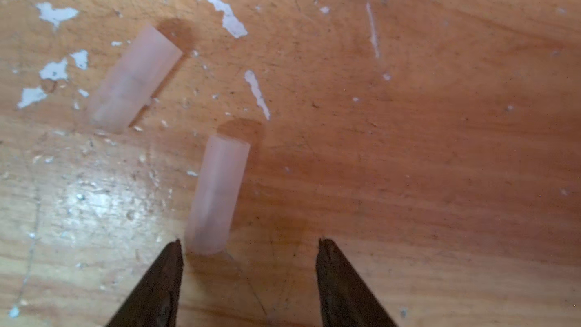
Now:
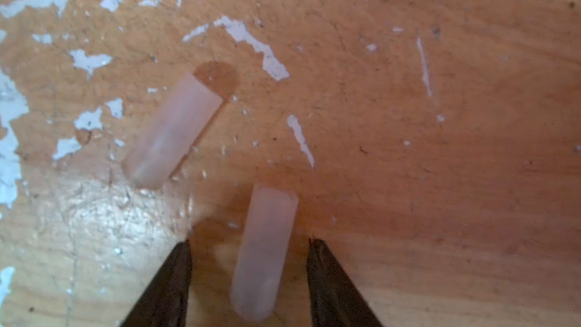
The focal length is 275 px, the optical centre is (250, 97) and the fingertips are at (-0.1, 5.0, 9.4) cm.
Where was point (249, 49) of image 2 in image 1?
[210, 7]
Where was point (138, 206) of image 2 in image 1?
[101, 154]
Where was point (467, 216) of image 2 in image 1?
[409, 168]
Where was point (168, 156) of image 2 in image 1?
[128, 101]
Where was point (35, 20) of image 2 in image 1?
out of view
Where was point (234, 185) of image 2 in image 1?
[193, 135]
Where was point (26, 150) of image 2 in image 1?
out of view
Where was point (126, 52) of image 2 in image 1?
[92, 6]
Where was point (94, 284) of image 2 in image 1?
[57, 228]
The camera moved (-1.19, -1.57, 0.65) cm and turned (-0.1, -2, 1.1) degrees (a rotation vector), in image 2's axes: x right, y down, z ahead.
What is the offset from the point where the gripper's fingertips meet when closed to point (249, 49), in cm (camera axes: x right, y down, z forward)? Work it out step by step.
In image 1: (210, 7)
Lens distortion: small
Corrected for the turn = (210, 7) rotated by (0.1, 2, -1.1) degrees = (218, 8)
Parallax in y = 8 - 49 = -41 px
Pixels from centre = 8 - 97 = -89 px
Depth = (focal length * move down - pixels from centre * move ahead) / parallax = (275 * (-1.57) - (-89) * 0.65) / (-41) = (-431.75 - (-57.85)) / (-41) = -373.9 / (-41) = 9.1 cm
Right of the camera = (x - centre x) * depth / focal length = (249 - 250) * 9.1 / 275 = 0.0 cm
Down from the camera = (y - centre y) * depth / focal length = (49 - 97) * 9.1 / 275 = -1.6 cm
Offset = (right, down, depth) - fingertips = (0.0, -1.6, 9.1) - (-0.1, 5.0, 9.4) = (0.1, -6.6, -0.3) cm
Would the fingertips close on that exact spot? no
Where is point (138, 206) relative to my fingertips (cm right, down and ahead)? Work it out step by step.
In image 1: (101, 154)
Lens distortion: small
Corrected for the turn = (101, 154) rotated by (0.1, 2, -1.1) degrees = (114, 155)
Parallax in y = 155 - 206 = -51 px
Pixels from centre = 155 - 97 = 58 px
Depth = (focal length * move down - pixels from centre * move ahead) / parallax = (275 * (-1.57) - 58 * 0.65) / (-51) = (-431.75 - 37.7) / (-51) = -469.45 / (-51) = 9.2 cm
Right of the camera ≈ -3.8 cm
Down from the camera ≈ 3.4 cm
Offset = (right, down, depth) - fingertips = (-3.8, 3.4, 9.2) - (-0.1, 5.0, 9.4) = (-3.7, -1.6, -0.2) cm
Would the fingertips close on that exact spot? maybe
